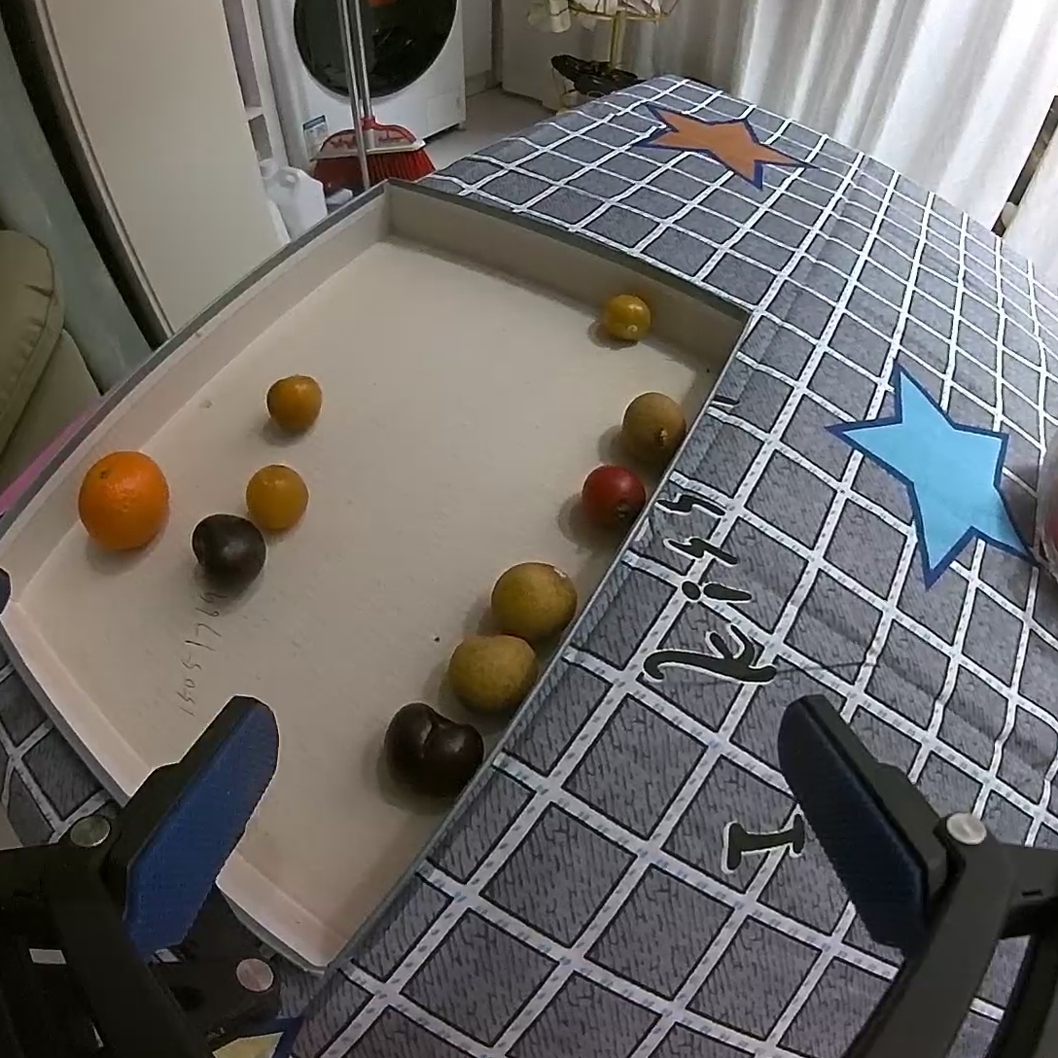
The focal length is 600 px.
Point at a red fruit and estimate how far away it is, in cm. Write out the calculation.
Position in the image: (614, 497)
Endpoints: (584, 483), (640, 511)
Span in pixels = √((640 - 584)² + (511 - 483)²) = 63 px
Actual span ≈ 2.2 cm
Distance = focal length · actual span / span in pixels = 600 · 2.2 / 63 = 21.0 cm
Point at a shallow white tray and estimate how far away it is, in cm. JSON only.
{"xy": [440, 317], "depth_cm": 27.1}
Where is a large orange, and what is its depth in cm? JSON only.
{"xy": [122, 502], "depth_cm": 18.4}
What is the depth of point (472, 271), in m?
0.29
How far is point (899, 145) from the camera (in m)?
1.01
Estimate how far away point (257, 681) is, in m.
0.18
